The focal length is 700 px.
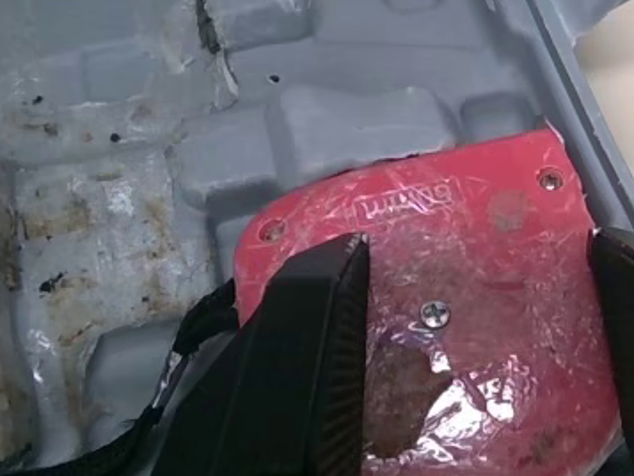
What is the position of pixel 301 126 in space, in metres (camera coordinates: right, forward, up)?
(-0.003, 0.120, 0.019)

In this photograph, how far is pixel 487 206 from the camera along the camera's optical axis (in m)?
0.10

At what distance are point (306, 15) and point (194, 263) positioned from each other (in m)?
0.06

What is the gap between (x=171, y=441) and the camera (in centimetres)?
6.6

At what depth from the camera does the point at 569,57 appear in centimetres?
12.3

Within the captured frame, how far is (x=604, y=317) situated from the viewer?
0.313 feet

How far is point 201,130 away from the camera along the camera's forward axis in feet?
0.41

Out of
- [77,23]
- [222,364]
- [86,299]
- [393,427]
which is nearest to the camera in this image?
[222,364]

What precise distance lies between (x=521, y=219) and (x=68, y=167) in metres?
0.08

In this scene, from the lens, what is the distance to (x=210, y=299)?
11.4 centimetres

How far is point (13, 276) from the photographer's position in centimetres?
12.0

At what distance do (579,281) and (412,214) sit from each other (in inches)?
1.05

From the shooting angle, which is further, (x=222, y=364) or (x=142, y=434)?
(x=142, y=434)

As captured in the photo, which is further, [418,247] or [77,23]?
[77,23]

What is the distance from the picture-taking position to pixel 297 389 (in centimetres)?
6.6

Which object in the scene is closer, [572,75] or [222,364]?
[222,364]

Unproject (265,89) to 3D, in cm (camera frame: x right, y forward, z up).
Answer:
(-1.0, 13.6, 2.9)

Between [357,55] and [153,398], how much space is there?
0.07 meters

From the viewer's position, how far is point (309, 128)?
12.0 centimetres

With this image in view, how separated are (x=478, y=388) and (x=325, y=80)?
0.07 meters

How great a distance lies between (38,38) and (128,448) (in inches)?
3.39

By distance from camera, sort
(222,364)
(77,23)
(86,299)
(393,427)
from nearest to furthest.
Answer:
(222,364), (393,427), (86,299), (77,23)

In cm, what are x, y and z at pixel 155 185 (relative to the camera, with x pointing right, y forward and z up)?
(-2.8, 12.7, 0.9)
